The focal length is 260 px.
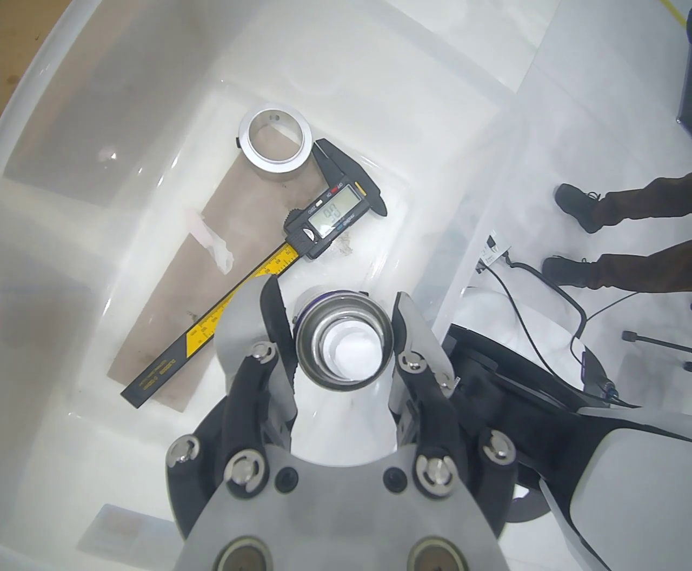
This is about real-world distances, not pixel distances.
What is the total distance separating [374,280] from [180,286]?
0.477 feet

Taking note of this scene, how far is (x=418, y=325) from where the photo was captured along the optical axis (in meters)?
0.112

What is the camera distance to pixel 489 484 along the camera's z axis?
0.062 m

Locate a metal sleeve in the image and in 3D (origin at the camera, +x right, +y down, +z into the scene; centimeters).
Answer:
(342, 346), at (0.1, 2.1, 10.9)

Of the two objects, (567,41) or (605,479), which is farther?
(567,41)

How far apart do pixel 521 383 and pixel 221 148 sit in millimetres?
873

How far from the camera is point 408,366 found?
0.093m

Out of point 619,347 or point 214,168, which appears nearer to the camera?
point 214,168

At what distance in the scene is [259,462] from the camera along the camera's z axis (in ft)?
0.199

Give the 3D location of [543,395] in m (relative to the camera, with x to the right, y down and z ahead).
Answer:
(0.546, 0.265, 0.671)

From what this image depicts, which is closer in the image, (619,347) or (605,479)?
(605,479)

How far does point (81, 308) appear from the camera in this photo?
17.0 cm

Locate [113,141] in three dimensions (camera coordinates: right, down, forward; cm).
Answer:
(-15.9, -10.8, 16.9)

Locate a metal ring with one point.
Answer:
(277, 141)

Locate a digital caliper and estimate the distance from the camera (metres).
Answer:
(329, 215), 0.184 metres

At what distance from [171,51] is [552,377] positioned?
0.920m

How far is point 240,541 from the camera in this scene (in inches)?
1.92

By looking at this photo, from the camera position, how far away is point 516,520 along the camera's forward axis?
687 mm

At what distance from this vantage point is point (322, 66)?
0.635 feet

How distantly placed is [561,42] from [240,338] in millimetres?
1822
